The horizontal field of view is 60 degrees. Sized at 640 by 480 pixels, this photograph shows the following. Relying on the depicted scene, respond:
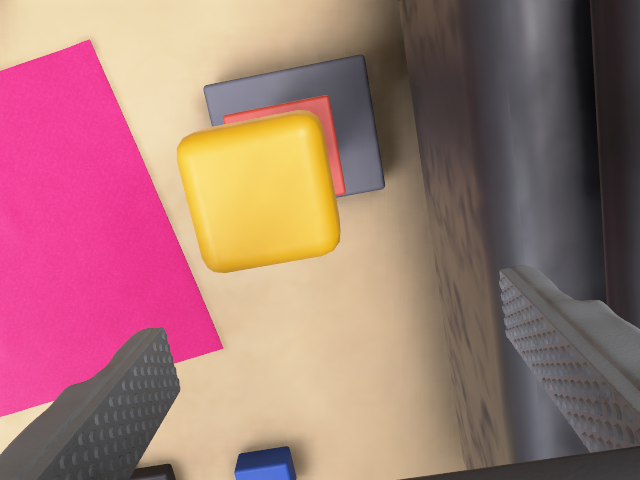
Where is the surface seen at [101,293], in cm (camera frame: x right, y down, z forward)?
(-19.1, 4.7, 48.4)

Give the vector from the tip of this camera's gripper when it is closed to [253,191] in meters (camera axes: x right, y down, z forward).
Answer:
(-0.027, -0.047, 0.006)

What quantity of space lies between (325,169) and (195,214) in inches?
1.89

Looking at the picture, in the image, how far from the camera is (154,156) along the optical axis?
1.482ft

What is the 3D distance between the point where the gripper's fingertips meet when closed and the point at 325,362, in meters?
0.326

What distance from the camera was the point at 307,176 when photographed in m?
0.188

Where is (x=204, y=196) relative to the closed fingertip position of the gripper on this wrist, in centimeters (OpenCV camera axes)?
(-4.4, -4.5, 0.7)

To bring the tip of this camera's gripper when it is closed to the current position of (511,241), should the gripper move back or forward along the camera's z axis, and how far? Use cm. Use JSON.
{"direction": "forward", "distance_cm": 6.3}

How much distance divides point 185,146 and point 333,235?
2.33 inches

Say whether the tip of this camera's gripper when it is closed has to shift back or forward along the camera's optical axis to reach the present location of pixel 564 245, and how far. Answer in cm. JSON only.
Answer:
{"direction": "forward", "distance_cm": 5.6}

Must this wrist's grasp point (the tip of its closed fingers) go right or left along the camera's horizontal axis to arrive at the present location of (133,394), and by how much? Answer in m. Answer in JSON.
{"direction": "left", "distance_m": 0.057}

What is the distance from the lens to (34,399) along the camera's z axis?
512mm

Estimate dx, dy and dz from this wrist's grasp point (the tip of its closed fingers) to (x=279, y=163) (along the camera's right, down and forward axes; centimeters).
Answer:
(-1.8, -5.6, 0.3)

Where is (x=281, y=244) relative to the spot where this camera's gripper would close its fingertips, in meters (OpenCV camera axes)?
(-0.018, -0.029, 0.011)

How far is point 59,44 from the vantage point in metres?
0.430

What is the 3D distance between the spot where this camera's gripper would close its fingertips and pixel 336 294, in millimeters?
299

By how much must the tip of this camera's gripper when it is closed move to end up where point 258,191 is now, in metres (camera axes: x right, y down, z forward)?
(-0.026, -0.047, 0.006)

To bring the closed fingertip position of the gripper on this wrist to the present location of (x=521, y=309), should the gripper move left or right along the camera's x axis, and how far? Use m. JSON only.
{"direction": "right", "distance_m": 0.052}

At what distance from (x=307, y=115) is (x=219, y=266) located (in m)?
0.061

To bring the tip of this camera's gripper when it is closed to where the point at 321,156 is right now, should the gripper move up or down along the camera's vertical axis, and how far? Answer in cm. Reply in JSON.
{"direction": "up", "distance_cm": 5.9}
